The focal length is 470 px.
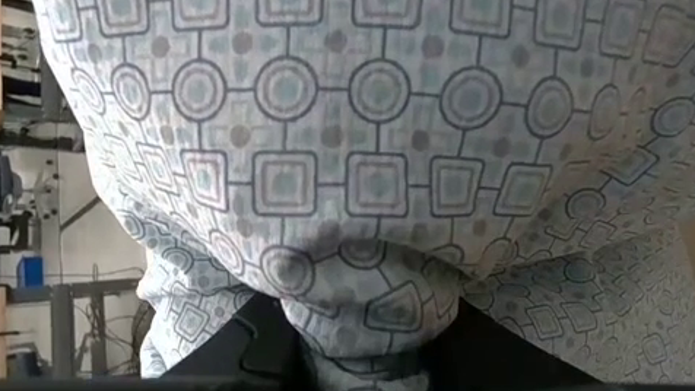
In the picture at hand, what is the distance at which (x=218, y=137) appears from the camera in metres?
0.06

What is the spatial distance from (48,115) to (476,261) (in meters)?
3.79

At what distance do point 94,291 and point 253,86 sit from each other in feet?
10.78

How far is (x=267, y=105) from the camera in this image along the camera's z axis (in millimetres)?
62

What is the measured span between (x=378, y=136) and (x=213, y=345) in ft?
0.12

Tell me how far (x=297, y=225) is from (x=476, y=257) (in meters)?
0.03

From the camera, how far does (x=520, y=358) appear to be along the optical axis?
0.211 ft

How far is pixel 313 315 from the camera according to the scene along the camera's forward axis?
66 millimetres

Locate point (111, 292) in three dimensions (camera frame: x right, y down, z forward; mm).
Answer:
(-1538, 633, 2935)

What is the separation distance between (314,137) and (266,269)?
0.02m

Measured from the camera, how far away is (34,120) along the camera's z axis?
10.447 ft

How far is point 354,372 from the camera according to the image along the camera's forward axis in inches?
2.65

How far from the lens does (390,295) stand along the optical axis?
0.07 metres

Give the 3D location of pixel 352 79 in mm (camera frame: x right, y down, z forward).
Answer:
(1, -15, 61)

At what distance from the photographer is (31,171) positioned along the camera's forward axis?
447.6cm

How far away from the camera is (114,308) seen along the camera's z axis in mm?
2938

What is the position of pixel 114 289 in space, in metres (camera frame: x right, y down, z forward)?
(-1.519, 0.614, 2.937)
